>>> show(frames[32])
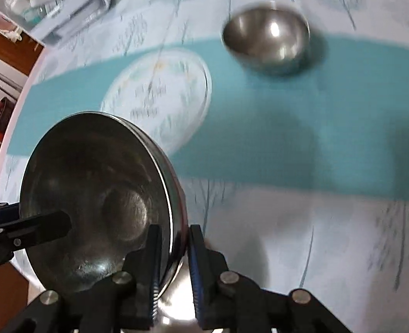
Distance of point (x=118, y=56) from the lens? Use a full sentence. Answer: From where the picture was taken, point (x=118, y=56) is about 41.9 cm away.
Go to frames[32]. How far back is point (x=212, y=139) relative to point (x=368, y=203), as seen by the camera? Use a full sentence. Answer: Point (x=212, y=139) is more remote from the camera than point (x=368, y=203) by 8.6 cm.
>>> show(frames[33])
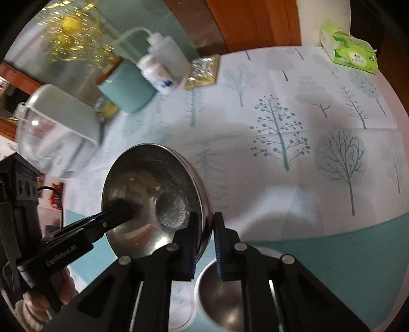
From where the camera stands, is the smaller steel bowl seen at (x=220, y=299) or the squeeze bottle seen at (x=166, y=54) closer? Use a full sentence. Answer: Between the smaller steel bowl seen at (x=220, y=299) and the squeeze bottle seen at (x=166, y=54), the lens is nearest to the smaller steel bowl.
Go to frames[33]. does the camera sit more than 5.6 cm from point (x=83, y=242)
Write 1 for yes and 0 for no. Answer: 1
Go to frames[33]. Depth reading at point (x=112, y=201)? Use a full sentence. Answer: The image puts point (x=112, y=201) at a depth of 15.6 cm.
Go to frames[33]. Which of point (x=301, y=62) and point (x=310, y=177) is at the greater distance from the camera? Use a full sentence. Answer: Comparing point (x=310, y=177) and point (x=301, y=62), the more distant object is point (x=301, y=62).
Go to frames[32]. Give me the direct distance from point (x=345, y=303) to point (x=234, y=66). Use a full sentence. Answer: The actual distance between point (x=345, y=303) and point (x=234, y=66) is close to 32.6 cm.
